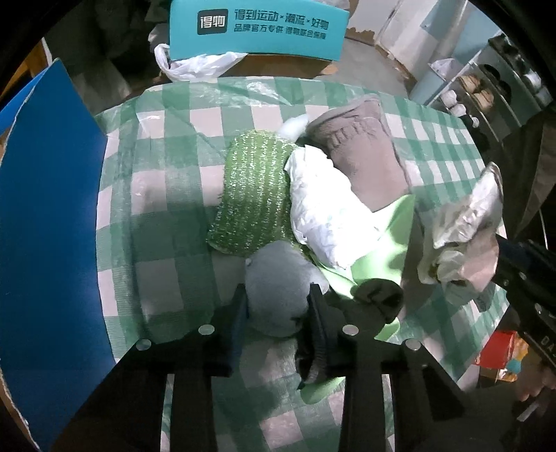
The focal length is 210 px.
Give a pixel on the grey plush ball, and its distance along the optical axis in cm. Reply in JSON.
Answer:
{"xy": [279, 278], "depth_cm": 11.7}

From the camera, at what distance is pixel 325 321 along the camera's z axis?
3.38 inches

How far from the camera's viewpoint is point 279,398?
0.423ft

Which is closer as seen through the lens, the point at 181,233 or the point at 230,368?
the point at 230,368

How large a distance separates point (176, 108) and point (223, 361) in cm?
20.4

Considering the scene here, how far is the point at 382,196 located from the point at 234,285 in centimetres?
12.3

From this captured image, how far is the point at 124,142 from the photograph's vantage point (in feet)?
0.469

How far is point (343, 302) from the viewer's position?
136 mm

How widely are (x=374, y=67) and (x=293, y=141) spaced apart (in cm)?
138.0

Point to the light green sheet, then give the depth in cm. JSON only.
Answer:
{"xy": [392, 240], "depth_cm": 13.8}

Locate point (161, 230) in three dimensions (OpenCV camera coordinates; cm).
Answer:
(-8.2, -0.3, 13.5)

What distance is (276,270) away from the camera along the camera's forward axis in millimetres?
120

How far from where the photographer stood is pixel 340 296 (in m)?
0.156

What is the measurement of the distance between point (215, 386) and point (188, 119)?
0.723 ft

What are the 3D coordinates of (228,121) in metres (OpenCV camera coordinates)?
(-0.045, -0.105, 0.175)

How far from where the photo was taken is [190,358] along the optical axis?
0.061m

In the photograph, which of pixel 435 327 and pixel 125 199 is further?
pixel 435 327

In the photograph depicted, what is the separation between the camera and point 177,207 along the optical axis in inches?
5.65
